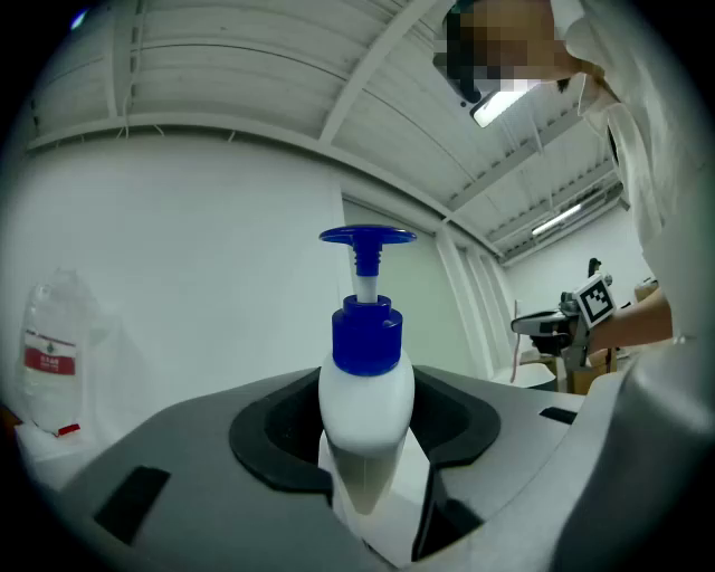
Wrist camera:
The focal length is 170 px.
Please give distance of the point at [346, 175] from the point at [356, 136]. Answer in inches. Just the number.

15.0

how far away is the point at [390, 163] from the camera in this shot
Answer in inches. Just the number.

60.8

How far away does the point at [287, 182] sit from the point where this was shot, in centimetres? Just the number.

102.5

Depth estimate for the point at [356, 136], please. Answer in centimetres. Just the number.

124.1

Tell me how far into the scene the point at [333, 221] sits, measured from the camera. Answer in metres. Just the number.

1.104

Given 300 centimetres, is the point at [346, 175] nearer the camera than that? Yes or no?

yes

